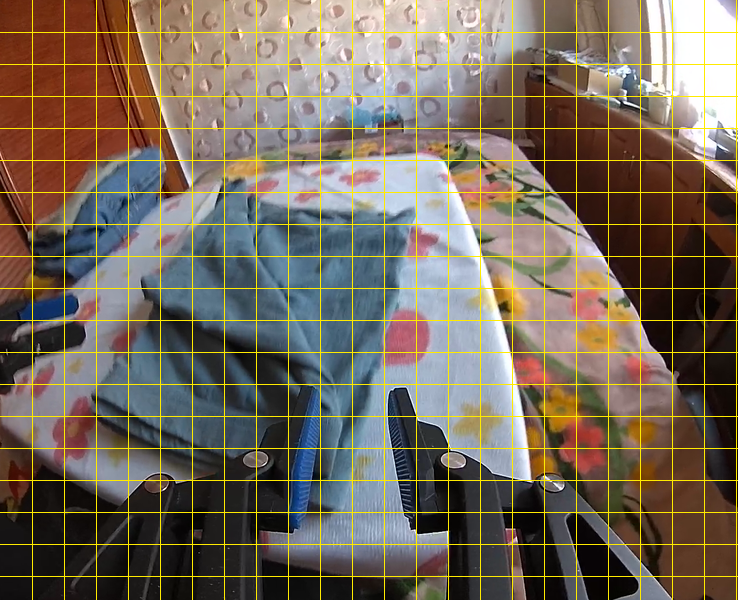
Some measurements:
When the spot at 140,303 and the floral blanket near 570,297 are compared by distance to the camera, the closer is the spot at 140,303.
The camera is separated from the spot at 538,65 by 149.1 centimetres.
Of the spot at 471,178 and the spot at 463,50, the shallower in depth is the spot at 471,178.
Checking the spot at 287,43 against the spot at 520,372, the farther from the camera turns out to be the spot at 287,43.
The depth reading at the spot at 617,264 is 118.7 centimetres.
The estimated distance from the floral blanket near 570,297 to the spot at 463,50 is 179.6 centimetres.
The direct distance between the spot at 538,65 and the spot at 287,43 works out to 153.5 centimetres.
